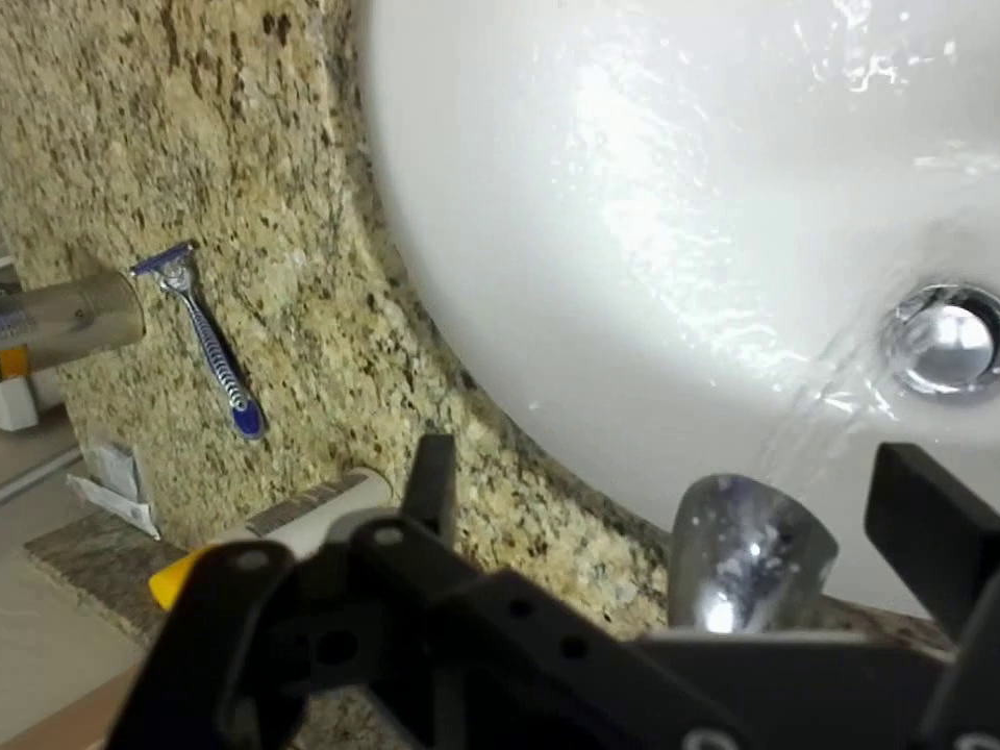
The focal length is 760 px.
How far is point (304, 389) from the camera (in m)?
0.424
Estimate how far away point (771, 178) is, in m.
0.345
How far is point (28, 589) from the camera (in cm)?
65.5
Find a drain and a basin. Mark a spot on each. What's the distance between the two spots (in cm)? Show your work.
Drain: pixel (950, 345), depth: about 33.4 cm
Basin: pixel (686, 175), depth: about 35.7 cm
Gap across the image: about 13.7 cm
Depth gap = 35.7 - 33.4 = 2.3 cm
Straight-line distance = sqrt(gap across the image^2 + depth gap^2) = sqrt(13.7^2 + 2.3^2) = 13.9 cm
